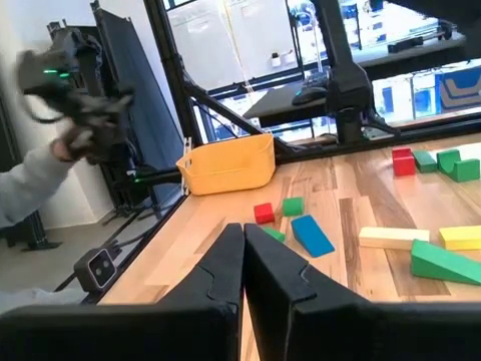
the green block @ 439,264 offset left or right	right 21 cm
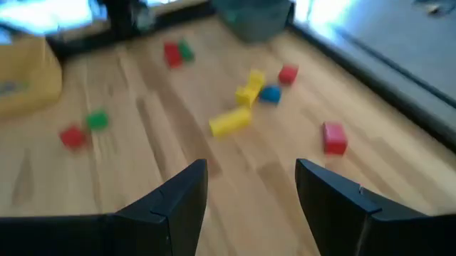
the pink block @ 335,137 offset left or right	right 15 cm
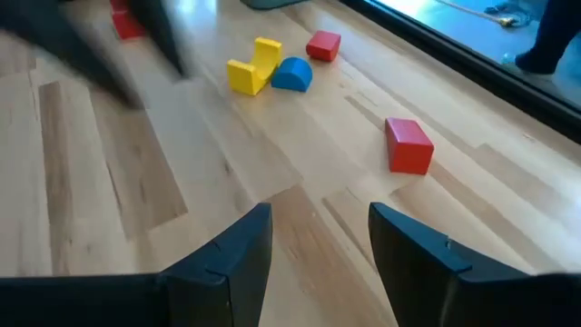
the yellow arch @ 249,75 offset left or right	left 6 cm
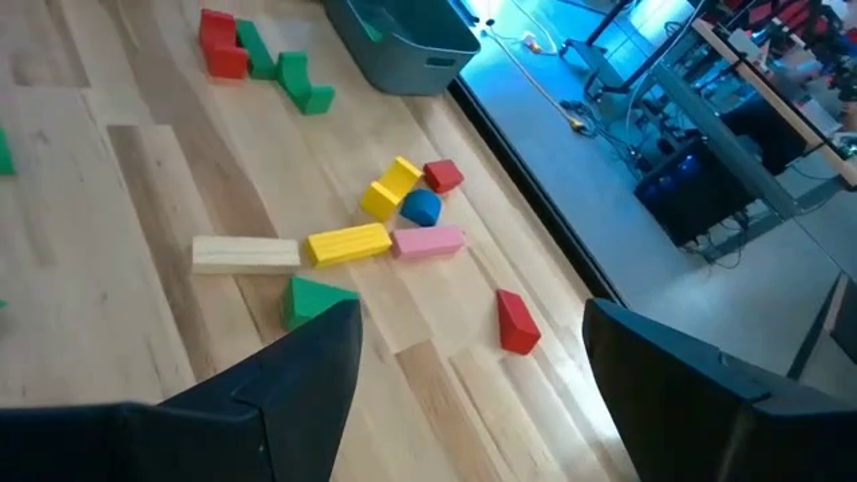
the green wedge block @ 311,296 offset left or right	left 10 cm
